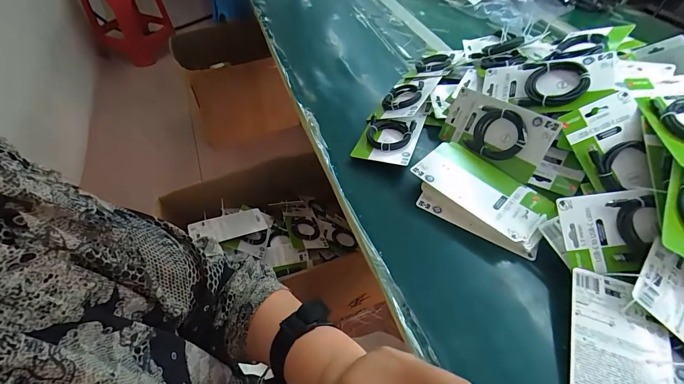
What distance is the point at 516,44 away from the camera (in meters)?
0.620

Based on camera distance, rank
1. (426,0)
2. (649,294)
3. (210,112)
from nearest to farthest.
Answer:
(649,294) < (426,0) < (210,112)

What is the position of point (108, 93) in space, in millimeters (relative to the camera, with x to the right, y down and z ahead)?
(-1151, -487, 1565)

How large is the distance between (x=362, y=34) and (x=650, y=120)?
2.315ft

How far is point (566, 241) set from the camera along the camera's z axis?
0.419 metres

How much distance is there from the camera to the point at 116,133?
1664 millimetres

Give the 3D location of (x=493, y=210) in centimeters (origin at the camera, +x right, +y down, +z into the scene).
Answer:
(22.0, 2.7, 46.1)

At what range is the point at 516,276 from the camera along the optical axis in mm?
437

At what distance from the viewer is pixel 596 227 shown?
1.351 ft

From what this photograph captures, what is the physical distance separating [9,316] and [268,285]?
0.628 ft

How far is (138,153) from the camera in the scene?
1.701 m

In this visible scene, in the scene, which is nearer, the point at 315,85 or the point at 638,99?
the point at 638,99

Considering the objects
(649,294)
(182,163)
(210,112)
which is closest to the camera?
(649,294)

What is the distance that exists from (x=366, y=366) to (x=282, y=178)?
721 mm

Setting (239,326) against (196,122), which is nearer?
(239,326)

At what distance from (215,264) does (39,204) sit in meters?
0.163

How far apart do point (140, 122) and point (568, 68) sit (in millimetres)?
1808

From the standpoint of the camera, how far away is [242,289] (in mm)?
317

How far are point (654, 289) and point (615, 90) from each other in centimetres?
27.3

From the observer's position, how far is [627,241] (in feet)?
1.334

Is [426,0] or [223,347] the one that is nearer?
[223,347]

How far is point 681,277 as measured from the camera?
37.6 cm

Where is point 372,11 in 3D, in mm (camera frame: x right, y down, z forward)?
(95, -563, 989)
